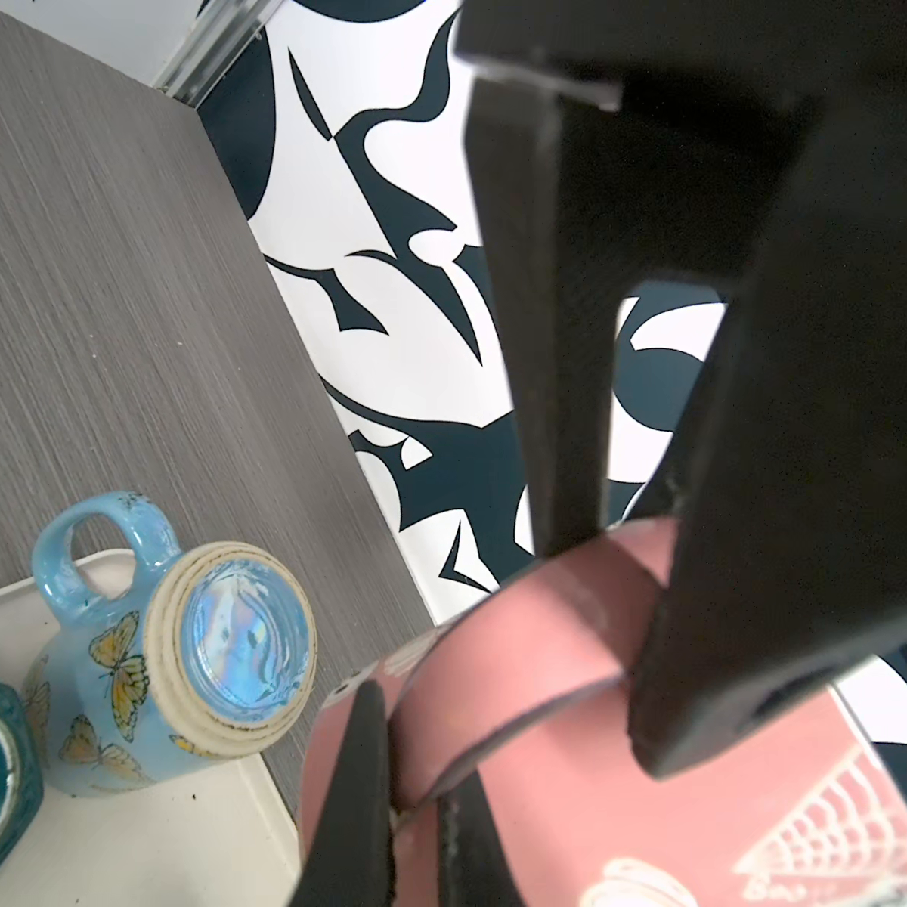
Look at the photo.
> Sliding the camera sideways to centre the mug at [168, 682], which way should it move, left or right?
Left
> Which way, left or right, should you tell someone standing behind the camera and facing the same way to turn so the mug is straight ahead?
Left
